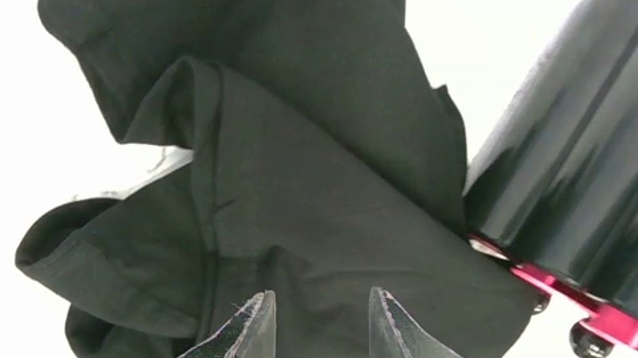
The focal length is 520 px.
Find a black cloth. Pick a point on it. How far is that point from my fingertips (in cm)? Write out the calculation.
Where the fingertips would meet: pixel (320, 305), depth ≈ 14.9 cm
Black cloth: pixel (240, 41), depth ≈ 24.6 cm
Forward = object depth - fingertip depth = 24.6 - 14.9 = 9.7 cm
Right of the fingertips ≈ -3.9 cm
Down from the fingertips ≈ -11.2 cm
Distance = √(forward² + right² + down²) = √(9.7² + (-3.9)² + (-11.2)²) = 15.3 cm
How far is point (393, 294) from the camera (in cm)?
32.1
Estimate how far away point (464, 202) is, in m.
0.351
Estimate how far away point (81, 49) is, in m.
0.250
